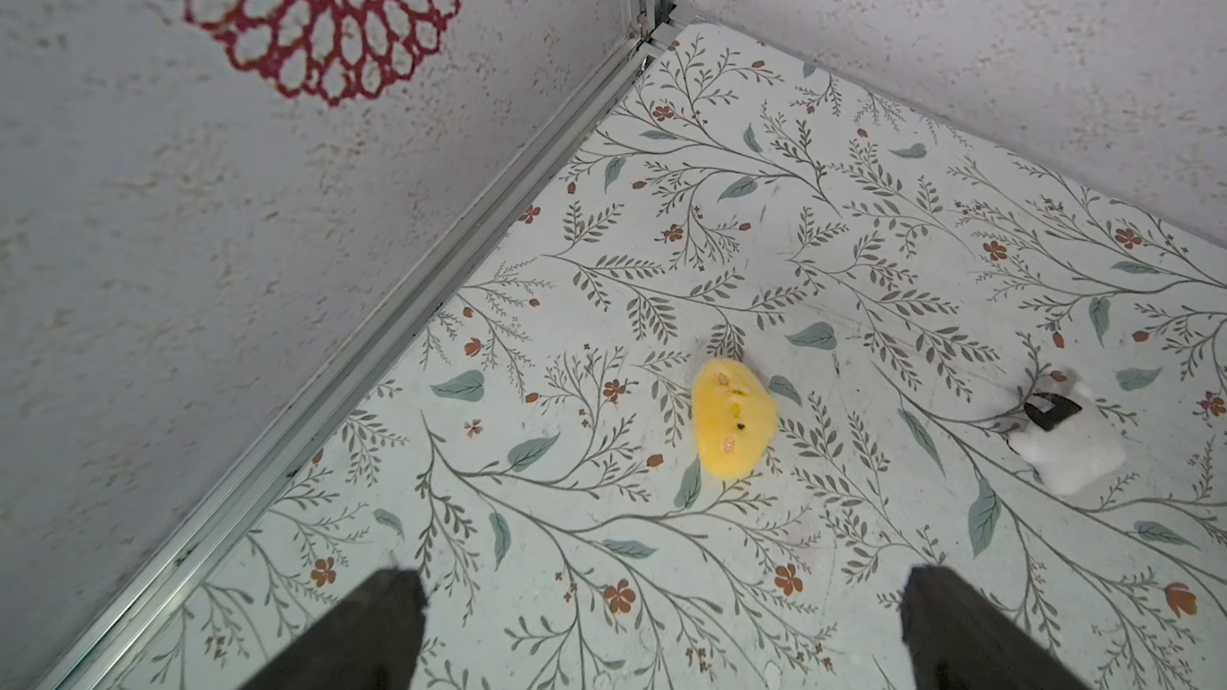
Operator: Is the small yellow toy at pixel column 731, row 402 sitting left or right of the small white toy at pixel column 1072, row 445 in the photo?
Robot: Left
Operator: With an aperture of 10 cm, is the gripper too narrow for the small yellow toy at pixel column 731, row 402? Yes or no?
Robot: No
